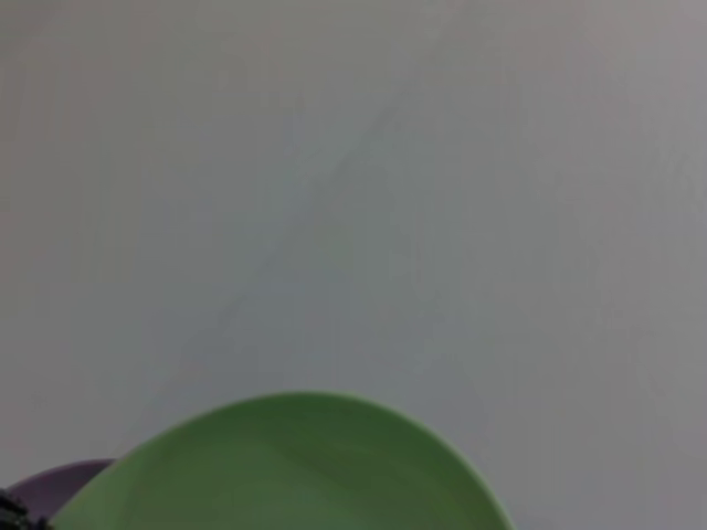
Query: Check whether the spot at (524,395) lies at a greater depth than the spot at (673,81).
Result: no
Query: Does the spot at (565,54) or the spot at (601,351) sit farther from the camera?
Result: spot at (565,54)
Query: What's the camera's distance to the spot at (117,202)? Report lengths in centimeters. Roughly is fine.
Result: 75
